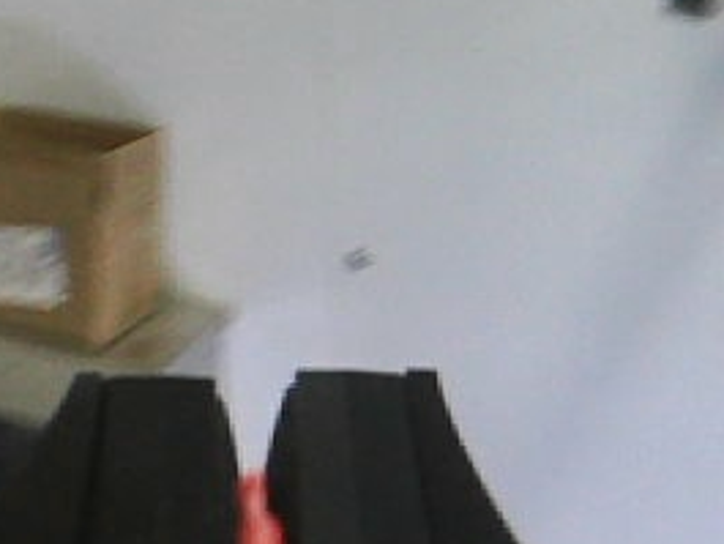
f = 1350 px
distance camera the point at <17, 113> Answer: It's about 1358 mm away.
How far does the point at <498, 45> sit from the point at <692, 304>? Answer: It's about 260 mm.
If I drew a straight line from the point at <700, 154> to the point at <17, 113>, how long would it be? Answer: It's about 690 mm.
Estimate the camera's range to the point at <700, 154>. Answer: The depth is 1043 mm.
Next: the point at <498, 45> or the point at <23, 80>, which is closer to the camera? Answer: The point at <498, 45> is the nearer one.
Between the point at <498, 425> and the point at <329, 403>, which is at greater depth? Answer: The point at <498, 425> is the farther one.
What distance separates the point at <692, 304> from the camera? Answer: 1117 mm.
